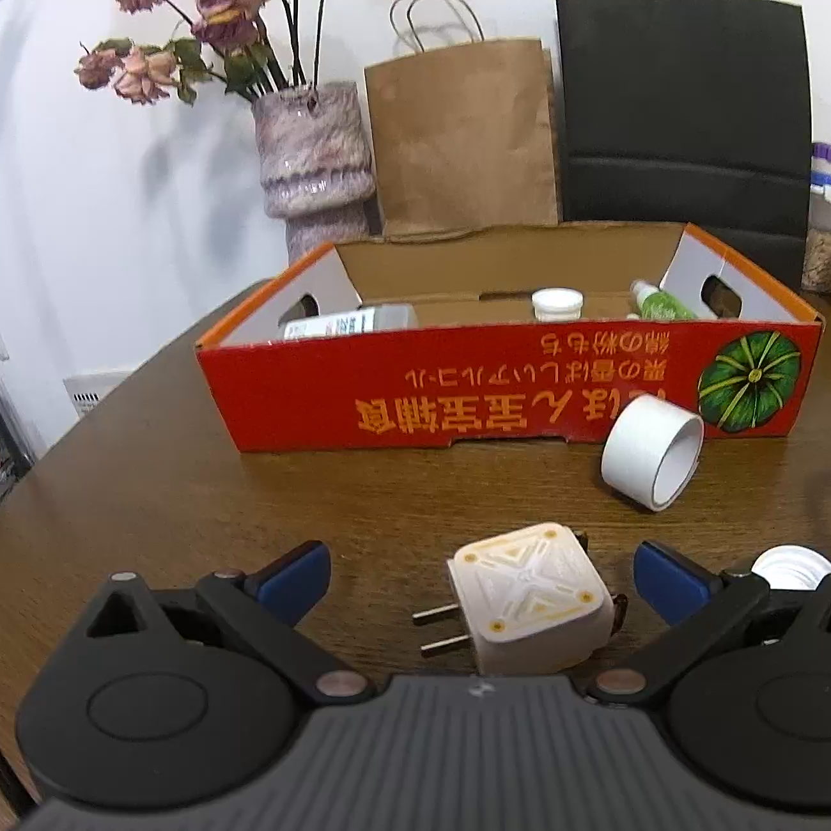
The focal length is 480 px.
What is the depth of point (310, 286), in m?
0.345
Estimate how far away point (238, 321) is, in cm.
25.2
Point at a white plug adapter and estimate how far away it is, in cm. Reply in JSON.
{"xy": [526, 593], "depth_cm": 13.1}
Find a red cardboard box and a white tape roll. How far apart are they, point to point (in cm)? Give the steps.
Red cardboard box: at (486, 396), depth ≈ 22.1 cm
White tape roll: at (651, 450), depth ≈ 17.4 cm
Gap across the image ≈ 6.7 cm
Depth gap = 22.1 - 17.4 = 4.7 cm
Straight-line distance = √(gap across the image² + depth gap²) = √(6.7² + 4.7²) = 8.2 cm
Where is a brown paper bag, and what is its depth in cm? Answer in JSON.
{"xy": [463, 135], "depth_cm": 42.9}
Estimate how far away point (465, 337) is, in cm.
20.2
